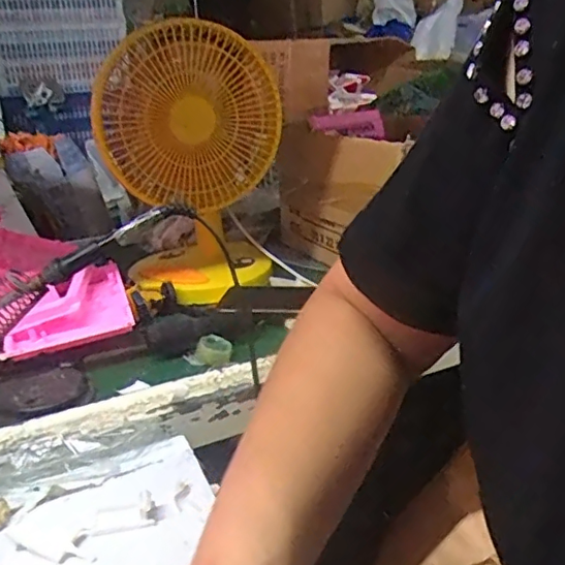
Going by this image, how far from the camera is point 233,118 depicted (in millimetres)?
717

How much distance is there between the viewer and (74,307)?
2.094 feet

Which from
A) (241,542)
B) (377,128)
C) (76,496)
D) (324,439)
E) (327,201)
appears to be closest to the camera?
(241,542)

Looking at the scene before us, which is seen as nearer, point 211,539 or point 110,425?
point 211,539

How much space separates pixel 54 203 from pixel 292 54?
0.954 m

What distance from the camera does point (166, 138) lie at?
689 millimetres

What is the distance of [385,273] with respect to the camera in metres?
0.322

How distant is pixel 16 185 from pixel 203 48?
1.436 m

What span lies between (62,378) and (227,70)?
15.46 inches

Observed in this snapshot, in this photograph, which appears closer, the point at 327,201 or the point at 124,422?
the point at 124,422

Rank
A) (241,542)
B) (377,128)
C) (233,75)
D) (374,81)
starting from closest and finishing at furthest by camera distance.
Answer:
(241,542) < (233,75) < (377,128) < (374,81)

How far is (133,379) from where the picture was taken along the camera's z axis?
56.4cm

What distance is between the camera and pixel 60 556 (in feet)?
1.238

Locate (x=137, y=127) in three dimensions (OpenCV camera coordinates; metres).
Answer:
(-0.162, -0.174, 0.666)

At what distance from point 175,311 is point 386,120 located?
1.558 feet

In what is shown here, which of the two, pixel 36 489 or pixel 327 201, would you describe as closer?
pixel 36 489

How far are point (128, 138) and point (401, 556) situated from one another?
2.213 feet

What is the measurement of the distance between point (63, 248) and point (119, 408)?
49.5cm

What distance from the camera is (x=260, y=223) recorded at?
0.922 m

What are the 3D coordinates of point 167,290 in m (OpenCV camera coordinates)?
(-0.137, 0.010, 0.715)

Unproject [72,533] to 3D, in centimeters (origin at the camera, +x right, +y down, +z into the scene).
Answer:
(-13.7, 16.4, 39.3)

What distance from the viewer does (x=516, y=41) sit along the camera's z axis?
0.251 meters

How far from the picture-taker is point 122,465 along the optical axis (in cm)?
45.5
